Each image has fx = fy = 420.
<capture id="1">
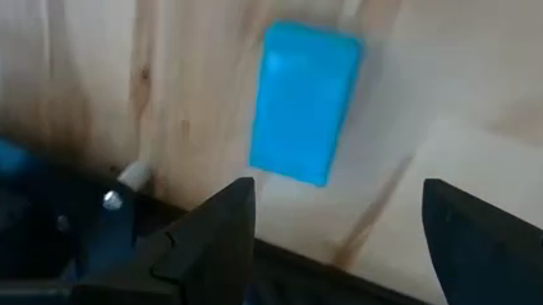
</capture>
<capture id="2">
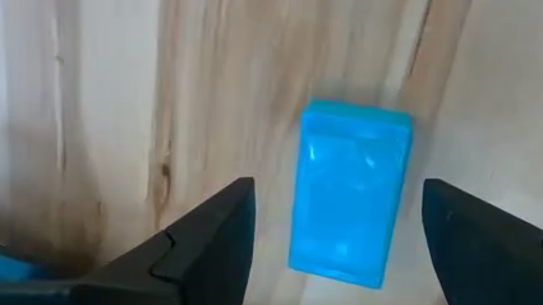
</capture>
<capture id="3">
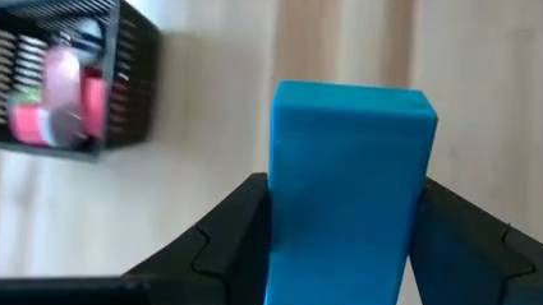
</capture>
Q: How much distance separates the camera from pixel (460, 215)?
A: 7.9 cm
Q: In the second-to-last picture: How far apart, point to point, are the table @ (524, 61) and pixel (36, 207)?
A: 21.9 cm
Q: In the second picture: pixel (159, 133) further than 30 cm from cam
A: no
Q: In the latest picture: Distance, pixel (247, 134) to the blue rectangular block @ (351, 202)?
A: 18.4 cm
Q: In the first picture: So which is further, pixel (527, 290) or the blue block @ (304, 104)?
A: the blue block @ (304, 104)
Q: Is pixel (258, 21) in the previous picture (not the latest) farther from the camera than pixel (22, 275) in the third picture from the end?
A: no
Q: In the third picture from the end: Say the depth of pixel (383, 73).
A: 16.4 cm
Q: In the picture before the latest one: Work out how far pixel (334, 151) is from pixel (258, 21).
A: 5.2 cm
